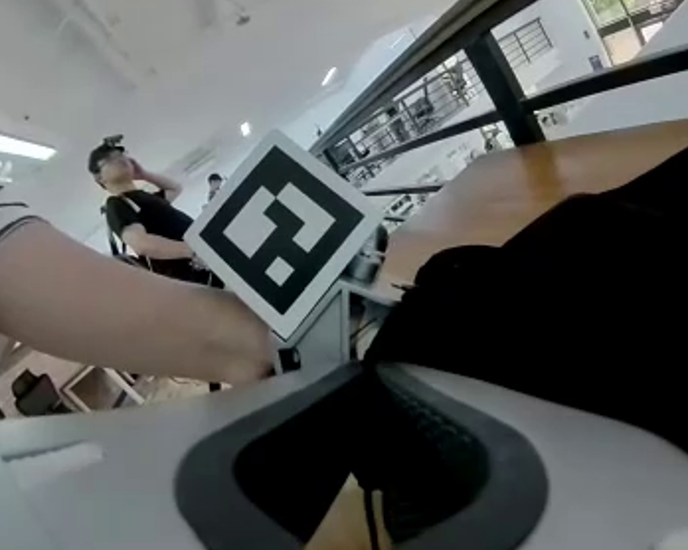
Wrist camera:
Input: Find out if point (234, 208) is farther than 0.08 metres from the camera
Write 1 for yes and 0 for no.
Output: 1
